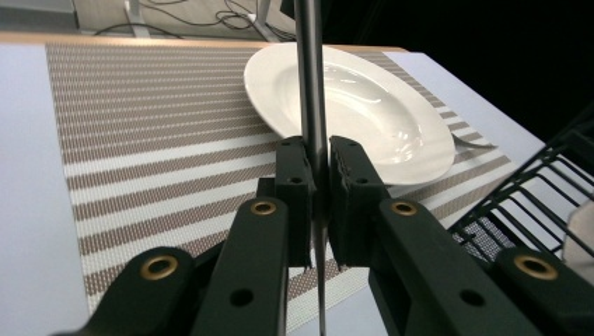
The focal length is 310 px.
### How distant is the striped placemat located at x=154, y=140 from the point at x=153, y=28? (in cm)
160.5 cm.

### Which of the striped placemat located at x=154, y=140 and the point at x=222, y=100 is at the front, depth-wise?
The striped placemat located at x=154, y=140.

### In the actual world, the point at x=447, y=175 is how far from the point at x=237, y=318? (in cm)
31.1 cm.

### Give me the depth of the point at x=276, y=83. (in cm)
28.5 cm.

